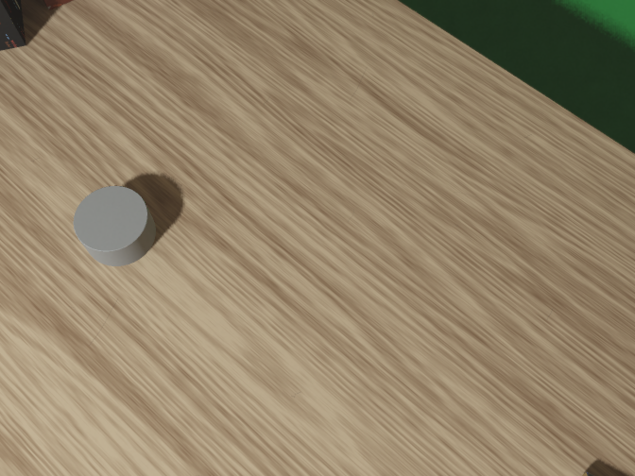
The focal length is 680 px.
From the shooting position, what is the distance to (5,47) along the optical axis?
515mm

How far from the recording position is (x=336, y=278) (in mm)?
439

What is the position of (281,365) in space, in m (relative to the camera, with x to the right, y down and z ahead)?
(-0.022, 0.078, 0.415)

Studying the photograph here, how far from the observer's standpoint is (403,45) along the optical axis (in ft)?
1.709

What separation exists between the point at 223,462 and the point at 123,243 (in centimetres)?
14.5

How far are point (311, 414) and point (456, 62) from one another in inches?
11.15

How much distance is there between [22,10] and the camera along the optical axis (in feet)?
1.753

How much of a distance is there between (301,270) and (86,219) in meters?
0.140

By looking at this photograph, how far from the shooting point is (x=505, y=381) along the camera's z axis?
41.1 cm

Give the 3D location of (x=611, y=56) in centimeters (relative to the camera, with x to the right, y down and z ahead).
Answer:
(37.0, -22.9, 85.5)

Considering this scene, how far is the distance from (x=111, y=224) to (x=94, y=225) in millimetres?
11

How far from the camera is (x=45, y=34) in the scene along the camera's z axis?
0.524 meters

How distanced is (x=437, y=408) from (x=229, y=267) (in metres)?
0.157

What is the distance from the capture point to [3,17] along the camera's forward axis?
1.608 ft

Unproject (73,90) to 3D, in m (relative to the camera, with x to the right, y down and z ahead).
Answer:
(-0.180, -0.109, 0.502)

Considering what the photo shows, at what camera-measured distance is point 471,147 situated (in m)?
0.482

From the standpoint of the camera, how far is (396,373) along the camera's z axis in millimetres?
413
